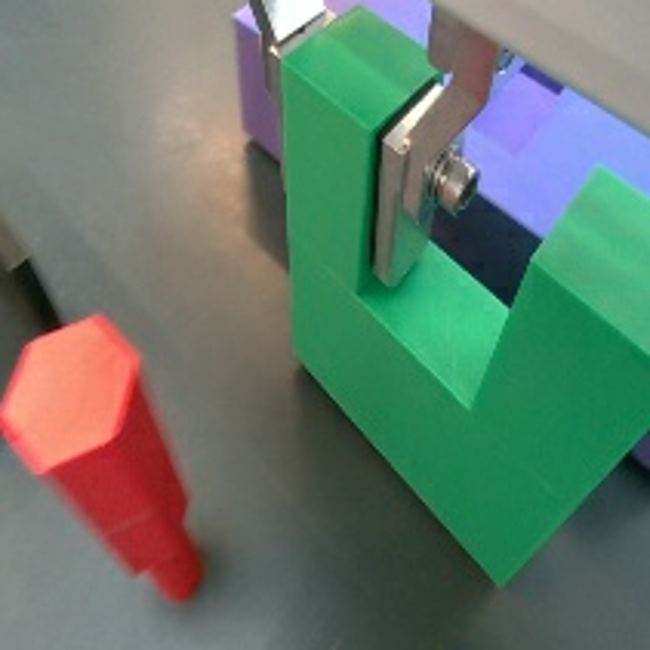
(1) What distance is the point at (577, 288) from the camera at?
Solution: 9.1 centimetres.
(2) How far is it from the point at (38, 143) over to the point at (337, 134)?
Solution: 20.5 centimetres.
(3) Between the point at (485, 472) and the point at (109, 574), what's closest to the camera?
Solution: The point at (485, 472).
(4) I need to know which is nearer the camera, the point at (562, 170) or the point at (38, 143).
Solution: The point at (562, 170).
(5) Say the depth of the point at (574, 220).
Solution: 9.9 centimetres.
